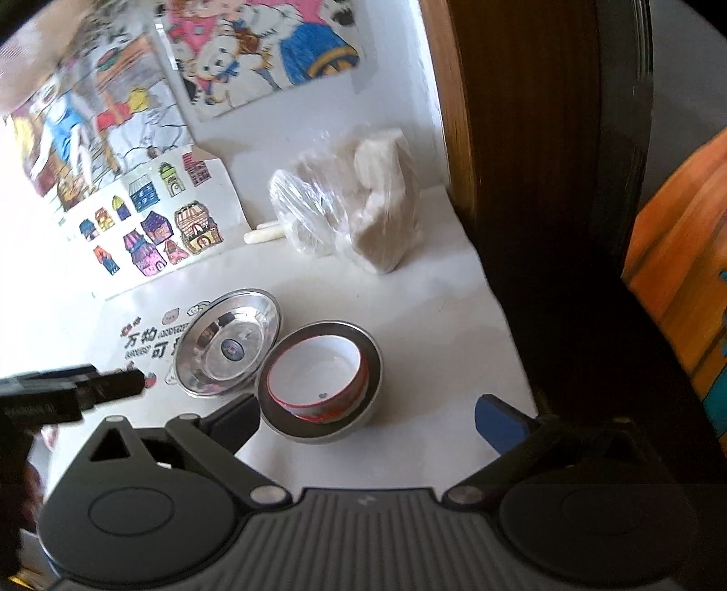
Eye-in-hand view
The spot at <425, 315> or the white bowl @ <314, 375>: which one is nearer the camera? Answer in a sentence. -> That's the white bowl @ <314, 375>.
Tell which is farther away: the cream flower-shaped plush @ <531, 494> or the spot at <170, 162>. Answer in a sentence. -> This image doesn't seem to have a cream flower-shaped plush in it.
